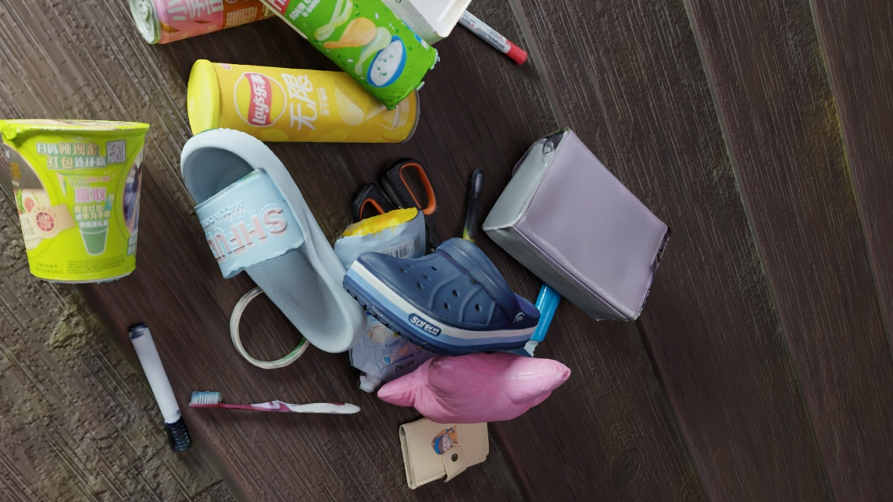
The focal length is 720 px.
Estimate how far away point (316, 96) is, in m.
0.65
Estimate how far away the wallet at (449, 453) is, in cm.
84.7
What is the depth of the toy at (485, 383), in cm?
73.4
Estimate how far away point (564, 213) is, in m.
0.80
